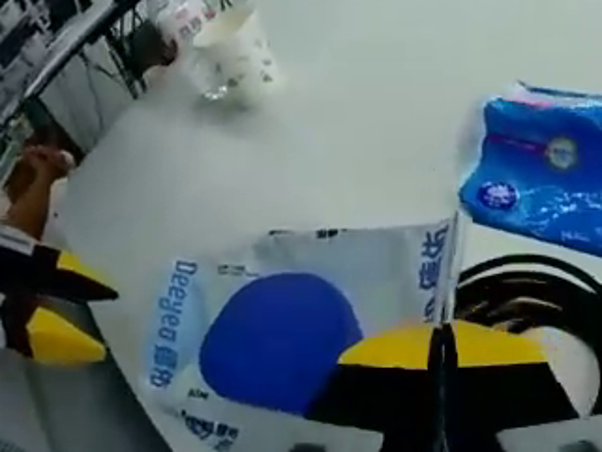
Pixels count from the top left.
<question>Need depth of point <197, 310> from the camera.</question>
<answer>approx. 25.5 centimeters</answer>
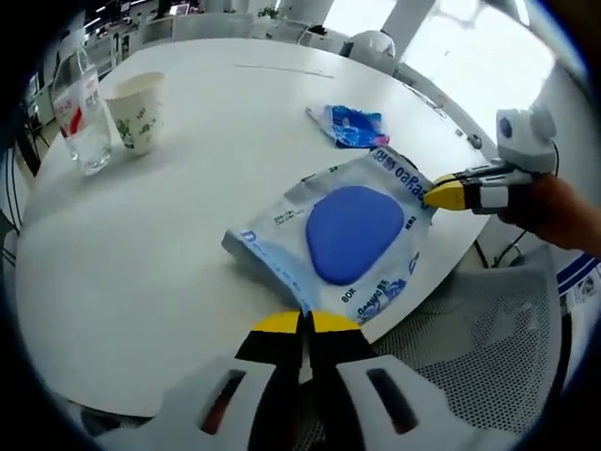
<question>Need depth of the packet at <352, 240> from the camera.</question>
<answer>approx. 15.8 centimeters</answer>
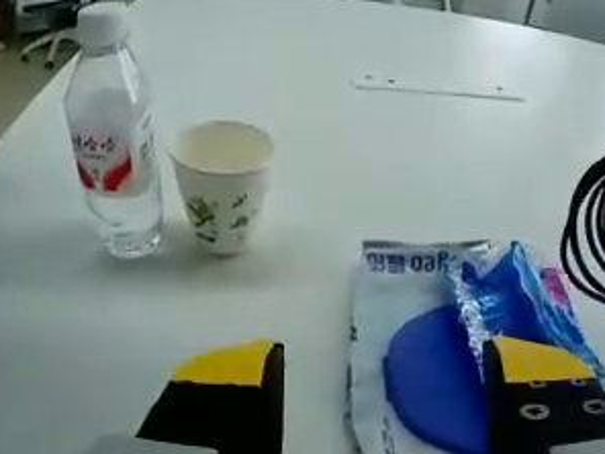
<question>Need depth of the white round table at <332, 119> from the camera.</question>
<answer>approx. 50.3 centimeters</answer>
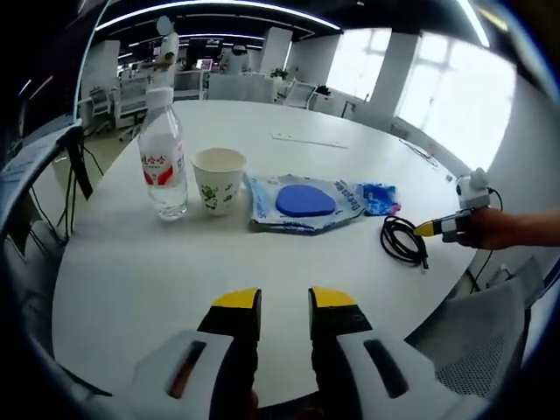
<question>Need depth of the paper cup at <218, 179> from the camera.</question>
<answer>approx. 21.2 centimeters</answer>
